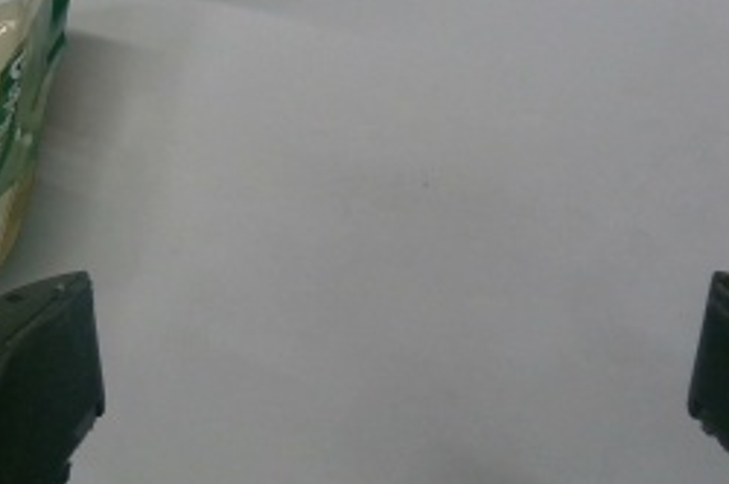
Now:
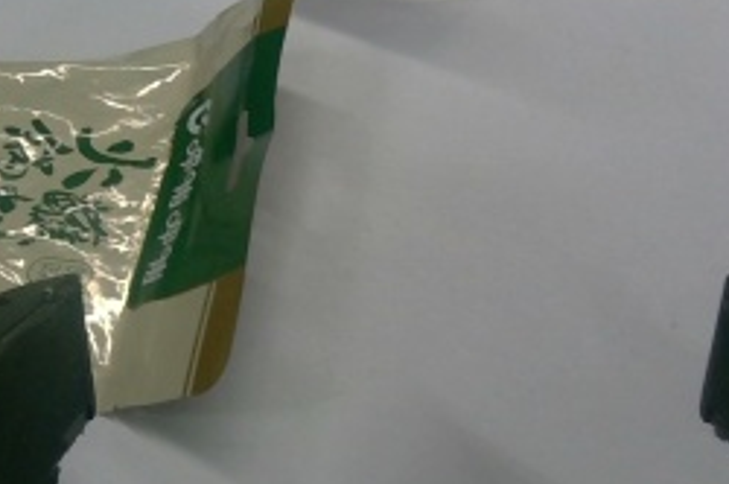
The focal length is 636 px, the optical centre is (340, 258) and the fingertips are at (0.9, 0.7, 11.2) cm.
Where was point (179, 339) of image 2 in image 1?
out of view
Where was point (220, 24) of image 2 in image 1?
out of view
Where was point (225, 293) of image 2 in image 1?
[20, 190]
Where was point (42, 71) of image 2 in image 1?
out of view
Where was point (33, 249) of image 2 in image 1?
out of view
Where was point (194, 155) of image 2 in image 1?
[14, 95]
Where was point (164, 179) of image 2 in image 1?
out of view
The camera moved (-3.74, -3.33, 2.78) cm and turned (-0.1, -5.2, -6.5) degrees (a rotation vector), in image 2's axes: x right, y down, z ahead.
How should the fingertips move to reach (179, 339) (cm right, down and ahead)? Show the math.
Same point in image 1: out of view, so can't triangulate
Depth by eye: about 14.1 cm
Right of the camera = (x - centre x) * depth / focal length = (179 - 340) * 14.1 / 636 = -3.6 cm
Down from the camera = (y - centre y) * depth / focal length = (339 - 258) * 14.1 / 636 = 1.8 cm
From the fingertips = (right, down, depth) - fingertips = (-3.6, 1.8, 14.1) - (0.9, 0.7, 11.2) = (-4.5, 1.1, 2.9) cm
Between the fingers? no
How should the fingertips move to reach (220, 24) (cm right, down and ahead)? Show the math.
Same point in image 1: out of view, so can't triangulate
Depth by eye: about 20.3 cm
Right of the camera = (x - centre x) * depth / focal length = (220 - 340) * 20.3 / 636 = -3.8 cm
Down from the camera = (y - centre y) * depth / focal length = (24 - 258) * 20.3 / 636 = -7.5 cm
From the fingertips = (right, down, depth) - fingertips = (-3.8, -7.5, 20.3) - (0.9, 0.7, 11.2) = (-4.7, -8.2, 9.1) cm
Between the fingers? no
